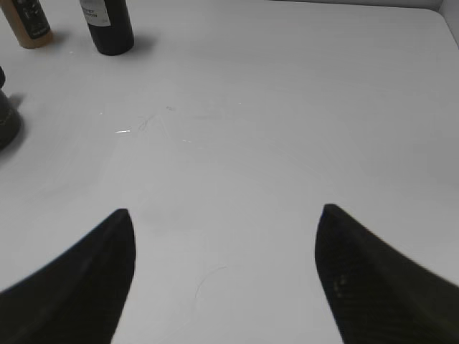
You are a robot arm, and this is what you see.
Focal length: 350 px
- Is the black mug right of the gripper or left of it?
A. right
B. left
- B. left
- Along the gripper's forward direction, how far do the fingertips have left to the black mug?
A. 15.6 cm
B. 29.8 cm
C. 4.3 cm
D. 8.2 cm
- B. 29.8 cm
